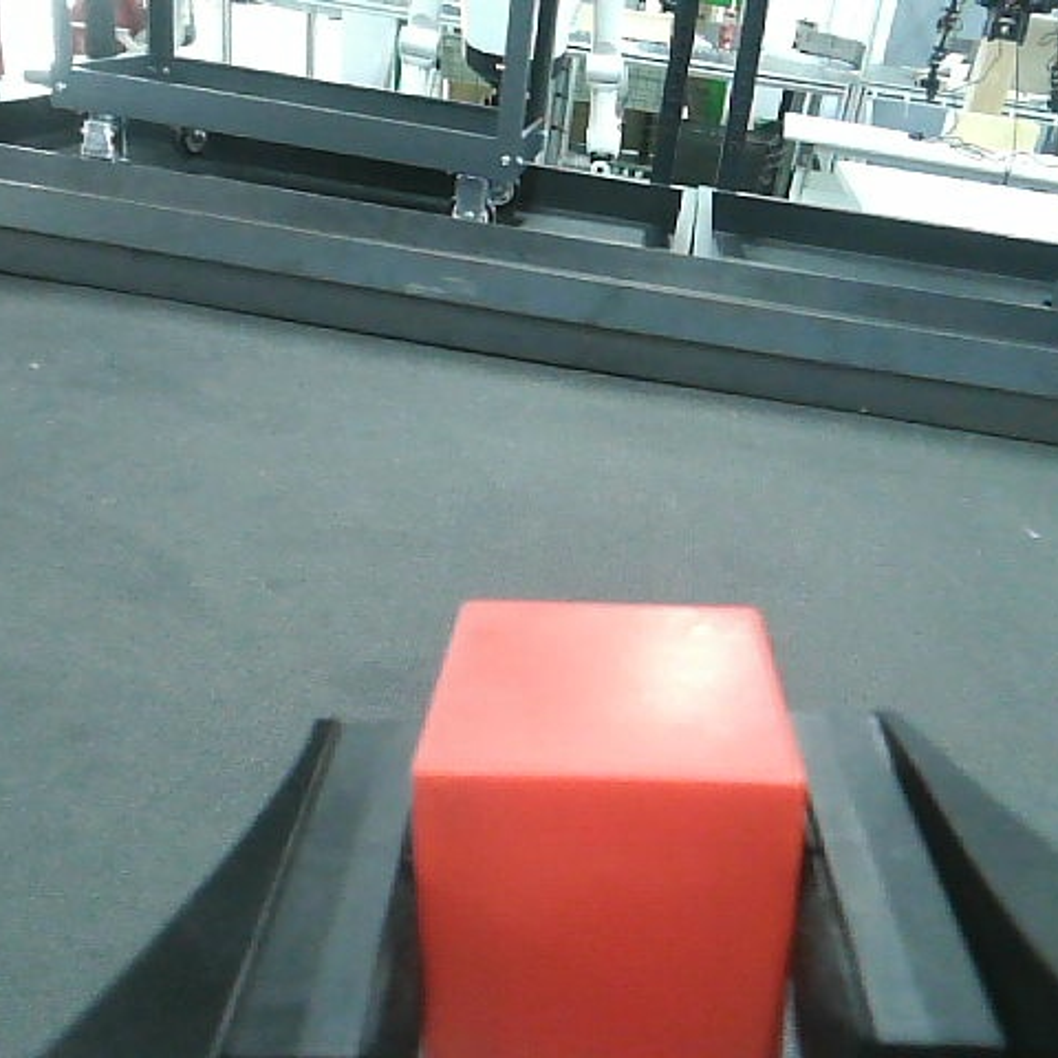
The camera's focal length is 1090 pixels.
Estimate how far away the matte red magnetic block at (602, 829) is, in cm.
9.2
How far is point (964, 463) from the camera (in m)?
0.85
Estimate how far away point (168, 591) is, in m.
0.56
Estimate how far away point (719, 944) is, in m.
0.10
